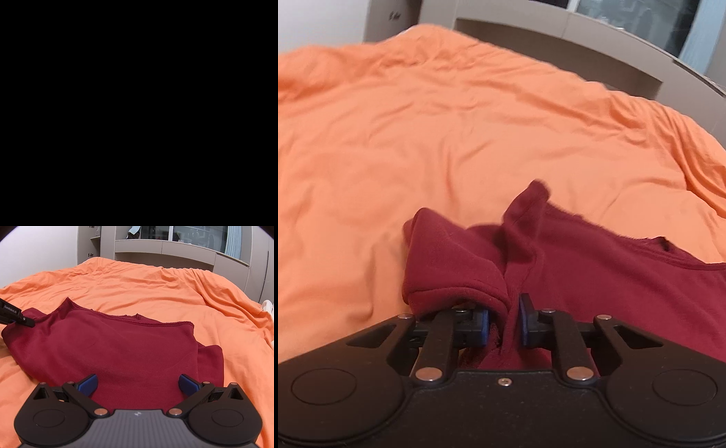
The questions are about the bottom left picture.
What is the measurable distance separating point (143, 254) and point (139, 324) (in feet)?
5.787

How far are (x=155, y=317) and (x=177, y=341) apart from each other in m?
0.138

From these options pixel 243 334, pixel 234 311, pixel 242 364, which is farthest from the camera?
pixel 234 311

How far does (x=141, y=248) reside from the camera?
1.316 m

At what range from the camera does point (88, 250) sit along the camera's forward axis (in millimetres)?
1559

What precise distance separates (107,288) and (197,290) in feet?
1.530

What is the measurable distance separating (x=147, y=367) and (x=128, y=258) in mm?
2063

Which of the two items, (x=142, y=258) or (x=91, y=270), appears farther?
(x=142, y=258)

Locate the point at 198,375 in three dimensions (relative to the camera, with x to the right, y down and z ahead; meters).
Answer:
(0.094, 0.048, 0.176)

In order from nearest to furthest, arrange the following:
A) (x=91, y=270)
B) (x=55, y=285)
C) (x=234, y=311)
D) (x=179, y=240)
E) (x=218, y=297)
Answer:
(x=234, y=311), (x=218, y=297), (x=55, y=285), (x=91, y=270), (x=179, y=240)

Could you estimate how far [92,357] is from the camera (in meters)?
0.184

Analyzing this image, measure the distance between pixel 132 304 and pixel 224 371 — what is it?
347 millimetres

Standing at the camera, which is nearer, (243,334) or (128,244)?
(243,334)

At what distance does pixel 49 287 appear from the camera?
0.636 meters

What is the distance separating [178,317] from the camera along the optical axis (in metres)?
0.368

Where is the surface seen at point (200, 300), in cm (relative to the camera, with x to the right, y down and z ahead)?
(30.1, -21.4, 53.4)

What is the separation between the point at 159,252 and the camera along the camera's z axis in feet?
4.149

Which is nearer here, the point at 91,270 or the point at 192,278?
the point at 192,278

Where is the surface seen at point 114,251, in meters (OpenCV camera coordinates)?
(-0.343, -1.344, 1.452)

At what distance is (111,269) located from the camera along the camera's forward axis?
0.923m

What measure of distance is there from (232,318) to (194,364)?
41.0 centimetres

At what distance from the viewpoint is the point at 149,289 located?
0.564 metres

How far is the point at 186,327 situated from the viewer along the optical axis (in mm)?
260
